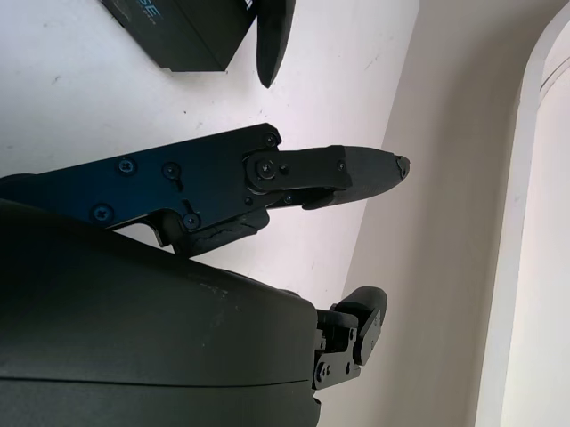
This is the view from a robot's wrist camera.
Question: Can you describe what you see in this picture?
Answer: Black mechanical fingers with screws and joints reach over a pale surface, with a dark box-shaped object with blue lettering at the top left and a curved white rim on the right.

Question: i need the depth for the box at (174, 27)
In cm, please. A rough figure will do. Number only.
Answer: 17

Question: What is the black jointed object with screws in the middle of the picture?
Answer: A mechanical gripper finger

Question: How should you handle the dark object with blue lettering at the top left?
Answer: Hold it gently by its flat sides and avoid scraping the lettering.

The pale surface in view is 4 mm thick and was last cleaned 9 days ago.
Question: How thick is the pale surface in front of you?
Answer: The pale surface is 4 mm thick.

